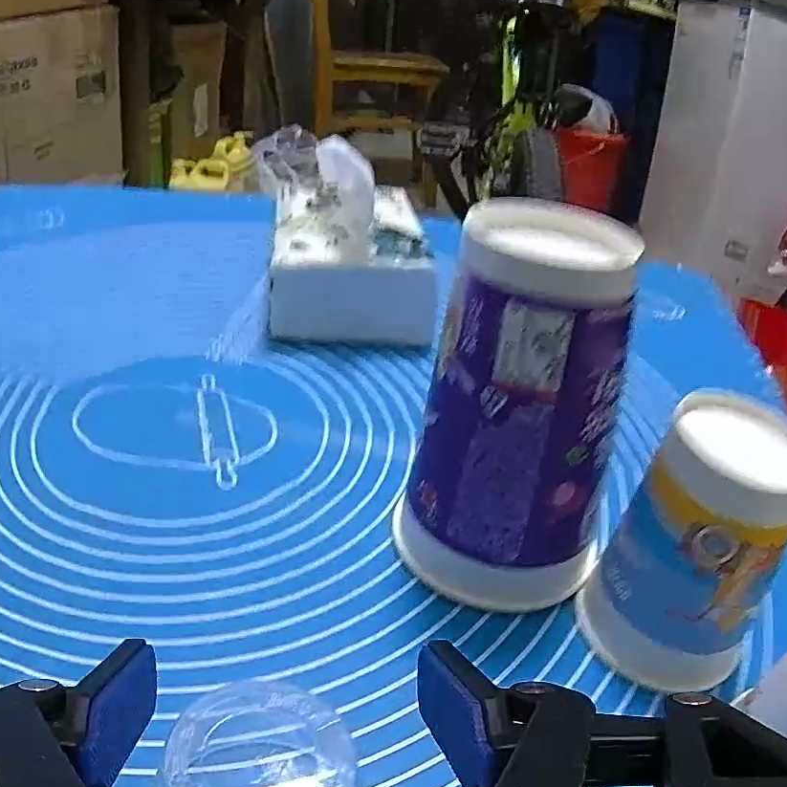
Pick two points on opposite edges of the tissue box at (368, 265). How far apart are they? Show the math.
Actual span ≈ 8.6 cm
Endpoints: (271, 263), (435, 267)
Span in pixels = √((435 - 271)² + (267 - 263)²) = 164 px
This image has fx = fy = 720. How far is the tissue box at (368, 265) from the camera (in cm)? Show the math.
Depth = focal length · actual span / span in pixels = 720 · 8.6 / 164 = 37.8 cm
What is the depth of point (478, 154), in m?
1.096
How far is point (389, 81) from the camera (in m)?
1.817
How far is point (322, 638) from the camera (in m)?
0.236
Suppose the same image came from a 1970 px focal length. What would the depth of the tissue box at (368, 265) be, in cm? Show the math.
Depth = focal length · actual span / span in pixels = 1970 · 8.6 / 164 = 103.3 cm
